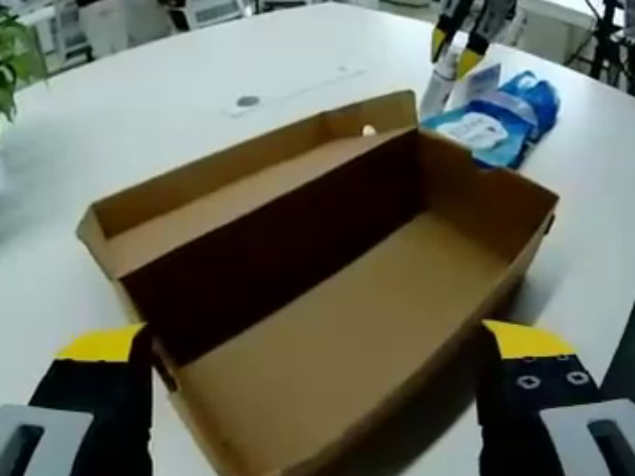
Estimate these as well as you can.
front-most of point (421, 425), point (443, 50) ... point (421, 425)
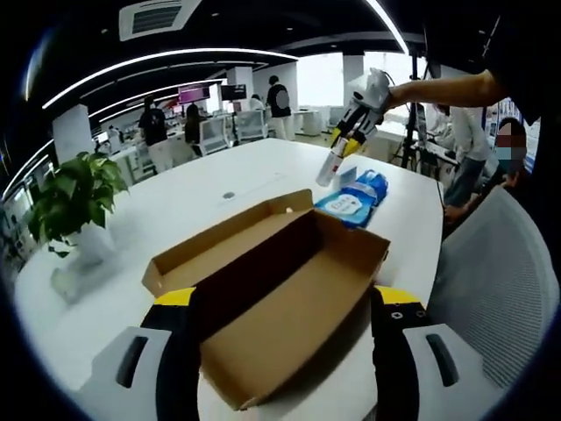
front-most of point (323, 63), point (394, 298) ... point (394, 298)
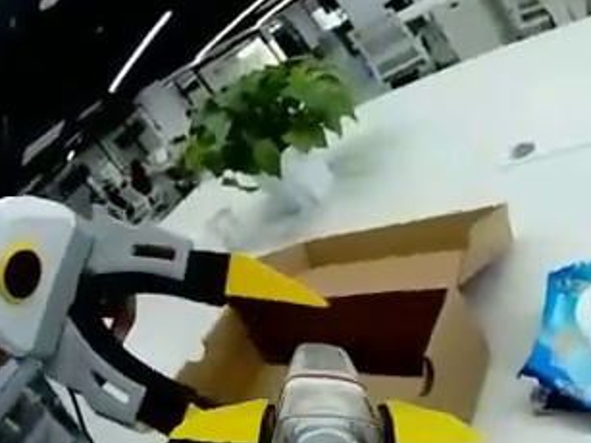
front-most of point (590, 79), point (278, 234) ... point (590, 79)
